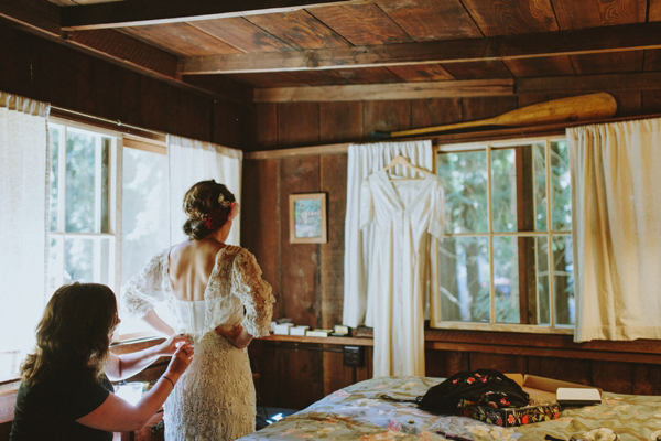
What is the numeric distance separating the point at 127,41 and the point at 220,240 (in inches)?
60.2

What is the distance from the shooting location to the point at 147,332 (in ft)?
12.4

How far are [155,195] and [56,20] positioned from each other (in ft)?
4.34

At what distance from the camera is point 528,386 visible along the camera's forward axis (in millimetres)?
2906

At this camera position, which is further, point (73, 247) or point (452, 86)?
point (452, 86)

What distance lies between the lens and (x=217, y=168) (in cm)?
431

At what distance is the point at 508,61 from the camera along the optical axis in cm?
363

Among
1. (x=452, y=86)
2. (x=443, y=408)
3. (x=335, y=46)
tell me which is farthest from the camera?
(x=452, y=86)

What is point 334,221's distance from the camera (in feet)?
14.6

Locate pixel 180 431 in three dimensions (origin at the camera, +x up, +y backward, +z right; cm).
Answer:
(-88, -241, -63)

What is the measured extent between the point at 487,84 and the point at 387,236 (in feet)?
4.17

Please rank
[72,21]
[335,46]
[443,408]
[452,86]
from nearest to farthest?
[443,408]
[72,21]
[335,46]
[452,86]

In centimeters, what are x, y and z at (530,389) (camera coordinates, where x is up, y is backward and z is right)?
(-82, -281, 97)

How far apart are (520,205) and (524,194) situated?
0.16 meters

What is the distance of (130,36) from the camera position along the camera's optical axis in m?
3.39

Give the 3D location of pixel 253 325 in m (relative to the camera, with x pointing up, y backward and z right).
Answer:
(-0.44, -2.39, -0.32)

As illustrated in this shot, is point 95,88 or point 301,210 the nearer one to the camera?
point 95,88

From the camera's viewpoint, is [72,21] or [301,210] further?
[301,210]

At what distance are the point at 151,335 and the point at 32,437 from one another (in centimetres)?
208

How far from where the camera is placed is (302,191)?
456 centimetres

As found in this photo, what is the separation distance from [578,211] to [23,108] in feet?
10.7

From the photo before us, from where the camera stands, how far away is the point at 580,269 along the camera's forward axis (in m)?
3.61

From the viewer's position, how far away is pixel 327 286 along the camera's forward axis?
14.6ft
